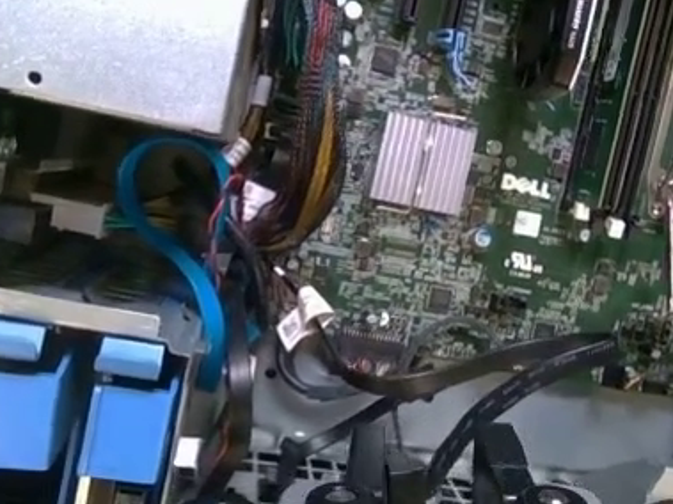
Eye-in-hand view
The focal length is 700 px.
Pixel [485, 167] appears at a camera distance of 34 centimetres.
From the lens, the motherboard located at [517, 194] is about 34 centimetres away.
The 3D distance between pixel [274, 446] and pixel [599, 315] comes to 18 centimetres.
The depth of the carrier located at [75, 407] is 21 centimetres.
Comparing pixel [187, 194] and pixel [176, 364], the more distant object is pixel [187, 194].
Pixel [54, 300] lies at roughly 19 centimetres from the camera.
